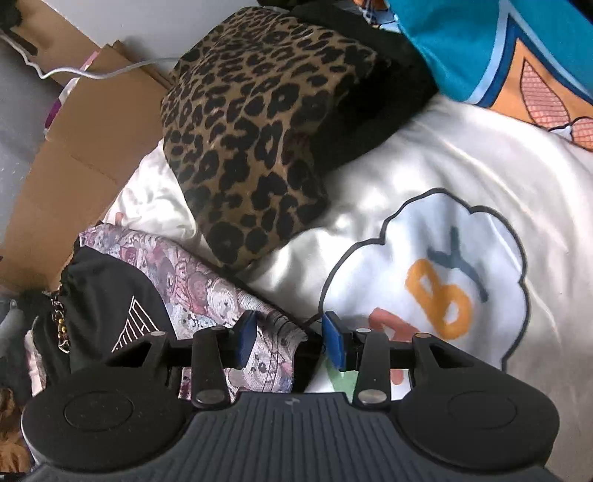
From where the picture was taken, the bear-print cloth seen at (208,282) is about 20.4 centimeters away.
Comparing the folded leopard-print cloth seen at (252,141) and the surface at (443,358), the smaller distance from the camera belongs to the surface at (443,358).
Relative to the teal patterned cloth seen at (463,48), the black T-shirt seen at (111,308) is further back by 15.9 centimeters.
